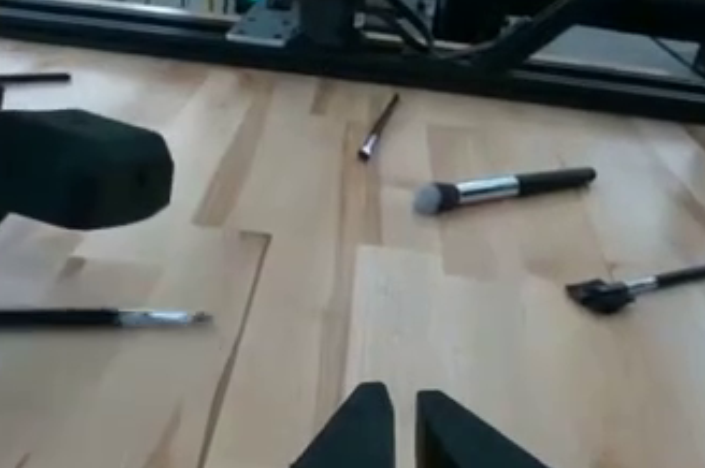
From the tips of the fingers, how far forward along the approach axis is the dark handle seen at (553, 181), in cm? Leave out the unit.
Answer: 34.0
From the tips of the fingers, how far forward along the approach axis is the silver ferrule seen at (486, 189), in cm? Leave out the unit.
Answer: 31.3
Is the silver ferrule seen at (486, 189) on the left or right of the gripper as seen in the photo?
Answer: right
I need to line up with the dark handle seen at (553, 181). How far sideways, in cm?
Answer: right: 11.8
